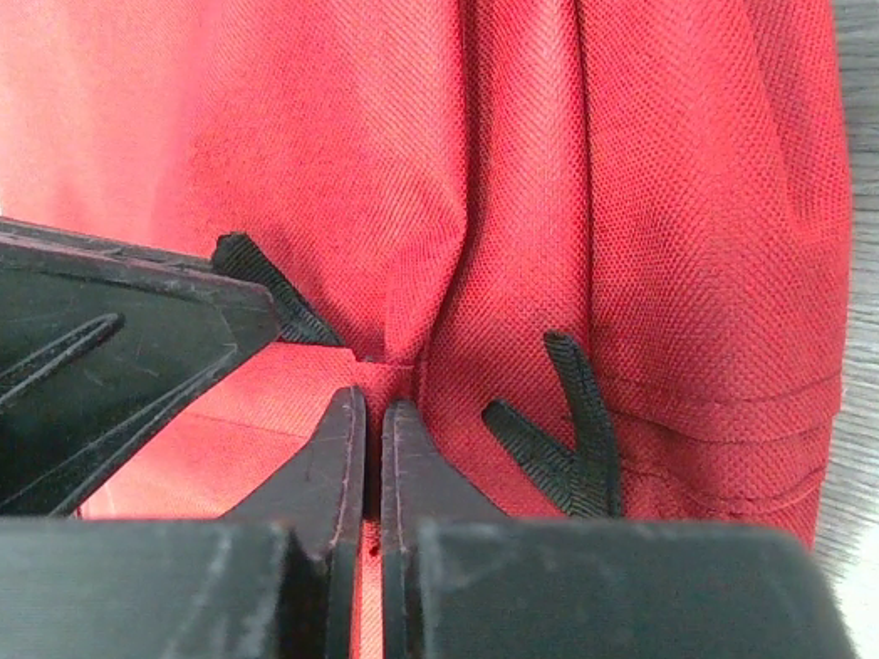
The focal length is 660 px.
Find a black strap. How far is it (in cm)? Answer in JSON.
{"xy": [239, 260], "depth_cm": 15.1}
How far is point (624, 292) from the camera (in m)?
0.12
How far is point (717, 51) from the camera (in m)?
0.11
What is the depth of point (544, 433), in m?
0.13
